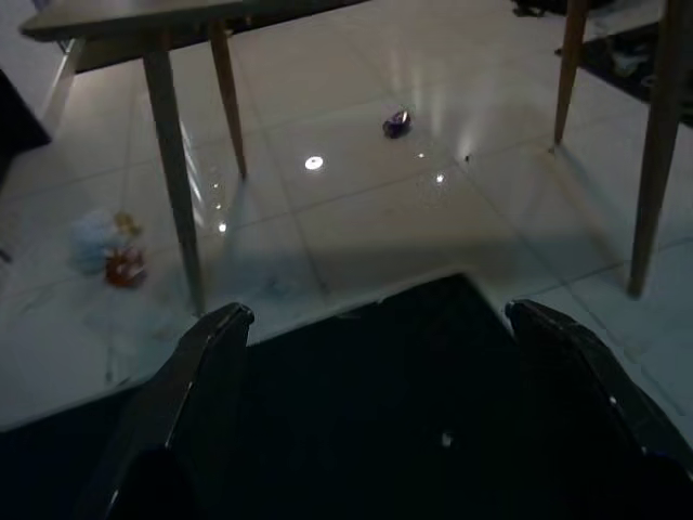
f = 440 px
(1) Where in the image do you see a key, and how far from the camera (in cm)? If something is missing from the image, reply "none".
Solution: none
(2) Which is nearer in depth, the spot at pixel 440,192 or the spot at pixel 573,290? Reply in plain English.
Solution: The spot at pixel 573,290 is nearer.
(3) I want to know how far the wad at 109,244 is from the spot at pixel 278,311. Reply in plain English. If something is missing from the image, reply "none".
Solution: Just about 55.1 cm.
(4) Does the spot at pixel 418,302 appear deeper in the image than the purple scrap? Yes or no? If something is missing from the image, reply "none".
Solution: no
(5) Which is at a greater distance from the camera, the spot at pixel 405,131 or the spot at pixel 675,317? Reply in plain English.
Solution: Probably the spot at pixel 405,131.
